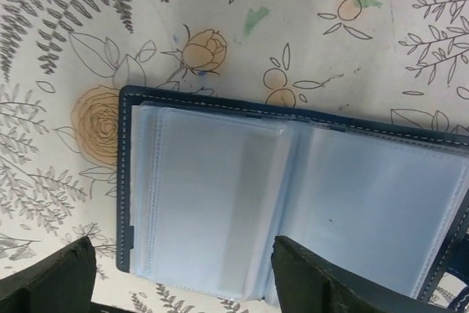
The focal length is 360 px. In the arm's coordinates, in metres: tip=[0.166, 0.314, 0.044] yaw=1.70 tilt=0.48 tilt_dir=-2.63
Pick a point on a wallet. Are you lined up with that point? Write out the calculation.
Wallet: pixel (245, 171)
Where the gripper would land: (194, 217)
Error right in the image ≈ 0.023 m
Error up in the image ≈ 0.024 m
Image right, in the arm's axes = (cos(yaw), sin(yaw)) = (cos(1.70), sin(1.70)) = (-0.129, 0.992)
Image up, in the arm's axes = (-sin(yaw), cos(yaw)) = (-0.992, -0.129)
Move = error right × image right + error up × image up = 0.023 × (-0.129, 0.992) + 0.024 × (-0.992, -0.129) = (-0.027, 0.020) m
New position = tip + move = (0.166, 0.314) + (-0.027, 0.020) = (0.139, 0.334) m
Distance to move = √((-0.027)² + 0.020²) = 0.034 m
Lined up (within 0.02 m)? 0.034 ≥ 0.02, so no
